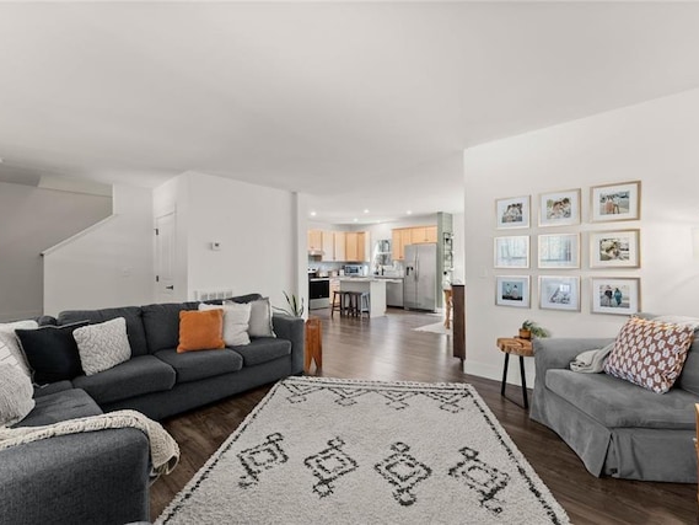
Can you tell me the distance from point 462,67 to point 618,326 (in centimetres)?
255

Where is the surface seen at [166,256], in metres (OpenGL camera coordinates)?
(-2.92, 0.10, -5.24)

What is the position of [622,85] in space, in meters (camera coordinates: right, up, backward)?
(2.00, 1.30, -2.53)

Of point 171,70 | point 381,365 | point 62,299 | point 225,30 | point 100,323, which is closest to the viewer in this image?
point 225,30

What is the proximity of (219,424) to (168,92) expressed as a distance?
258 centimetres

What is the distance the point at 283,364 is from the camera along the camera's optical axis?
357 centimetres

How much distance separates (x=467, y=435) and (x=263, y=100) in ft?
9.68

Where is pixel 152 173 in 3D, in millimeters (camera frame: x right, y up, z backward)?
(-2827, 1269, -4731)

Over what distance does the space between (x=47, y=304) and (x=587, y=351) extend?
6657 mm

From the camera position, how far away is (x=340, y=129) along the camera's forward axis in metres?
3.26

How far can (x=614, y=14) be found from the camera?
180 centimetres

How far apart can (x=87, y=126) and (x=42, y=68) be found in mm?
1000

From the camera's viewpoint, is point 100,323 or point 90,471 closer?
point 90,471

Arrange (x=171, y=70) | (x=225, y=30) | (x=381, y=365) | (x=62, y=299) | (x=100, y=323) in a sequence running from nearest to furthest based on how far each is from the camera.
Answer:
(x=225, y=30)
(x=171, y=70)
(x=100, y=323)
(x=381, y=365)
(x=62, y=299)

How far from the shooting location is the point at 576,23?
1.88 meters

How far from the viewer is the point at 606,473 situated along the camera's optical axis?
2019 mm

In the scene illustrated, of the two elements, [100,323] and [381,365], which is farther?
[381,365]

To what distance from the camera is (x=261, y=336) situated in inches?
143

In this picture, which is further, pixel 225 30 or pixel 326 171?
pixel 326 171

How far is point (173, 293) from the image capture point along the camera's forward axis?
5005 mm

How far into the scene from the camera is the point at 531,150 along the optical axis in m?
3.46

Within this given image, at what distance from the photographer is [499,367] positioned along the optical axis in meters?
3.66

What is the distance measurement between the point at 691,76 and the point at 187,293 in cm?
544
